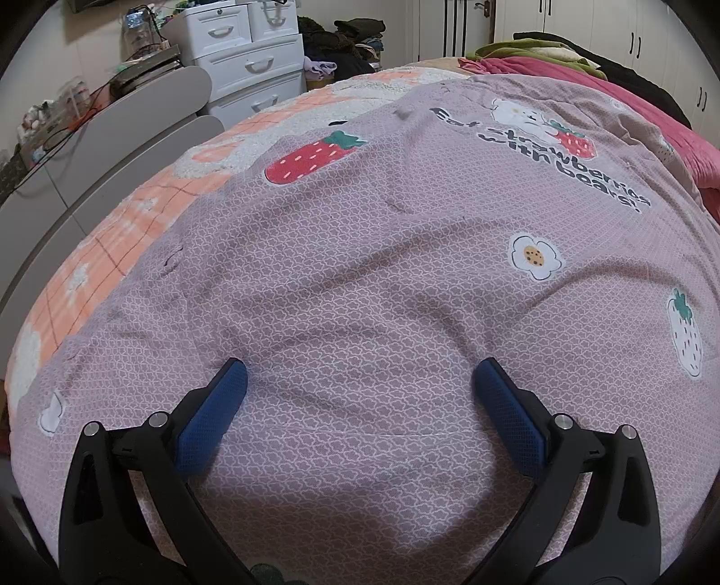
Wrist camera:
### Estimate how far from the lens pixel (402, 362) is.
approx. 9.5 cm

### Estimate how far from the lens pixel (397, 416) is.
approx. 8.3 cm

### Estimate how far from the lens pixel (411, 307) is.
approx. 10.9 cm

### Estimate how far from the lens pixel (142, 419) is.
approx. 7.6 cm

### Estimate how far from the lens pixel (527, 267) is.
approx. 11.3 cm

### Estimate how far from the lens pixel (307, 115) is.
approx. 27.1 cm

